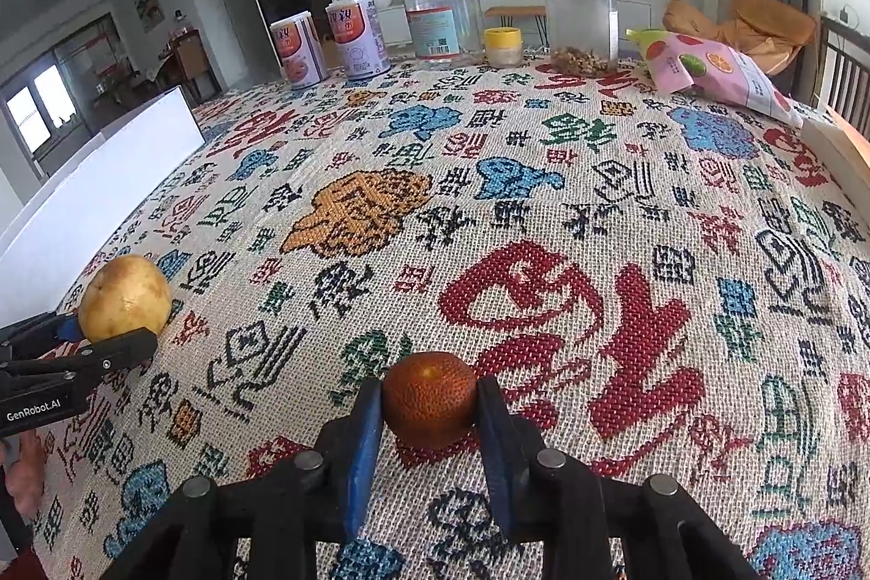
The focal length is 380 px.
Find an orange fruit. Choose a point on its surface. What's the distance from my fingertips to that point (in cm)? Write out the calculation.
Where the fingertips would meet: at (430, 395), depth ≈ 12.9 cm
Orange fruit: at (429, 391), depth ≈ 10.9 cm
Forward = object depth − fingertip depth = 10.9 − 12.9 = -2.0 cm
Right of the fingertips ≈ 0.0 cm
Down from the fingertips ≈ -0.7 cm
Straight-line distance = √(forward² + right² + down²) = √((-2.0)² + 0.0² + (-0.7)²) = 2.1 cm
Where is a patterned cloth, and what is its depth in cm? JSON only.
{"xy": [664, 280], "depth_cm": 15.5}
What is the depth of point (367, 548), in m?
0.11
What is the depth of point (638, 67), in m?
0.36
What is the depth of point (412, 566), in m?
0.10
